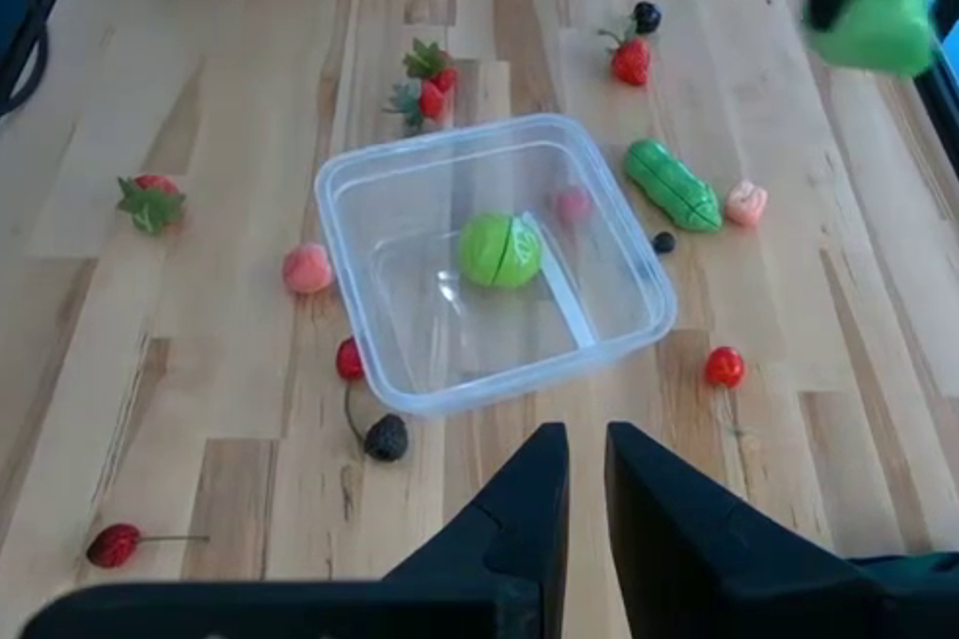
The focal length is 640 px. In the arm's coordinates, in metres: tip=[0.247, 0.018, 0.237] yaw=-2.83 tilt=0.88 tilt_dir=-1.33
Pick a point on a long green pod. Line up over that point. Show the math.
Long green pod: pixel (677, 184)
Where the gripper would land: (508, 616)
Gap right in the image ≈ 0.113 m
Gap up in the image ≈ 0.281 m
Image right, in the arm's axes = (cos(yaw), sin(yaw)) = (cos(-2.83), sin(-2.83)) = (-0.952, -0.307)
Image up, in the arm's axes = (-sin(yaw), cos(yaw)) = (0.307, -0.952)
Move = gap right × image right + gap up × image up = 0.113 × (-0.952, -0.307) + 0.281 × (0.307, -0.952) = (-0.021, -0.302) m
Goal = tip + move = (0.247, 0.018) + (-0.021, -0.302) = (0.226, -0.284) m
Distance to move = √((-0.021)² + (-0.302)²) = 0.303 m
Already lined up (within 0.02 m)? 0.303 ≥ 0.02, so no
